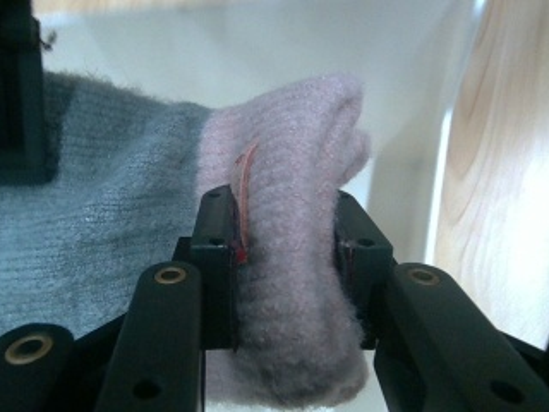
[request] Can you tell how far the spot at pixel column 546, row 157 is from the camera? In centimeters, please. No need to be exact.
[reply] Around 22 cm.
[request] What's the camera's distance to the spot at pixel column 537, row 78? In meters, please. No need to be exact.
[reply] It's roughly 0.23 m from the lens.
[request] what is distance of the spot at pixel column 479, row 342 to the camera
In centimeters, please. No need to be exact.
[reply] About 6 cm from the camera.
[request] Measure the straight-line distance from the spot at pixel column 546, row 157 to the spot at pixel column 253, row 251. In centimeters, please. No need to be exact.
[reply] Just about 21 cm.
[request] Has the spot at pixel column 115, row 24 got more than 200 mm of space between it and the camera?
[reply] Yes
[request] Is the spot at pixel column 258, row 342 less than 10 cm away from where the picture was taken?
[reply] Yes
